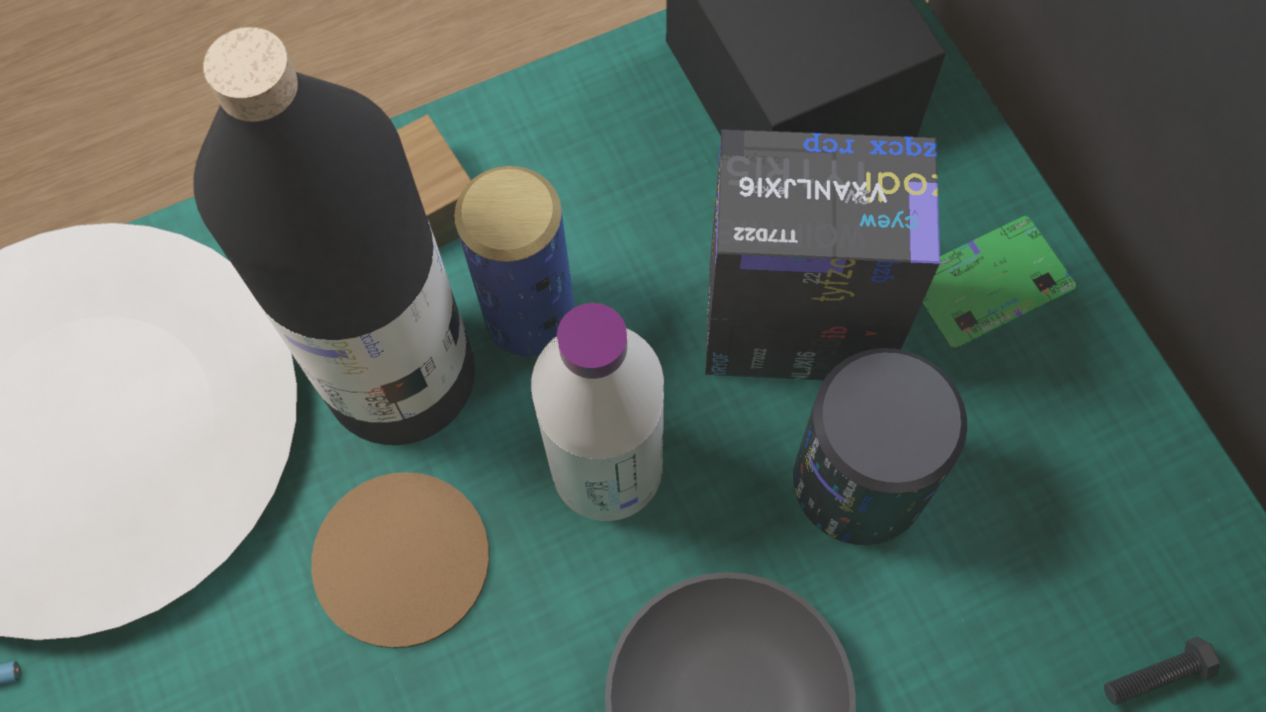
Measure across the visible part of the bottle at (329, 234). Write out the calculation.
True size ≈ 8.7 cm
Edge pixels: (248, 289), (413, 178)
Size in the image = √((413 - 248)² + (289 - 178)²) = 199 px
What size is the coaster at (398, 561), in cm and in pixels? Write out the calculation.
True size ≈ 9.5 cm
Edge pixels: (333, 619), (468, 500)
Size in the image = √((468 - 333)² + (619 - 500)²) = 180 px
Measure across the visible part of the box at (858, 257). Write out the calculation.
True size ≈ 10.5 cm
Edge pixels: (712, 252), (939, 261)
Size in the image = √((939 - 712)² + (261 - 252)²) = 227 px
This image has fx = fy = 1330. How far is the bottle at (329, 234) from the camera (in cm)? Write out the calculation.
Depth = focal length · true size / size in the image = 1330 · 8.7 / 199 = 58.1 cm
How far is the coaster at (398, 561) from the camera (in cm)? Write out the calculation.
Depth = focal length · true size / size in the image = 1330 · 9.5 / 180 = 70.2 cm
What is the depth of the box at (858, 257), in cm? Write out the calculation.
Depth = focal length · true size / size in the image = 1330 · 10.5 / 227 = 61.5 cm
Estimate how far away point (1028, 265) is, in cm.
78.9
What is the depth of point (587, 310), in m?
0.574
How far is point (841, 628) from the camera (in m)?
0.712
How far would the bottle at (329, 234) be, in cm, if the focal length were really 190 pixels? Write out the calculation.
Depth = focal length · true size / size in the image = 190 · 8.7 / 199 = 8.3 cm
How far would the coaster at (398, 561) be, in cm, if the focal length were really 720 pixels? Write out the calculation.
Depth = focal length · true size / size in the image = 720 · 9.5 / 180 = 38.0 cm
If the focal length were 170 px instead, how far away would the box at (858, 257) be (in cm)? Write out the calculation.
Depth = focal length · true size / size in the image = 170 · 10.5 / 227 = 7.9 cm
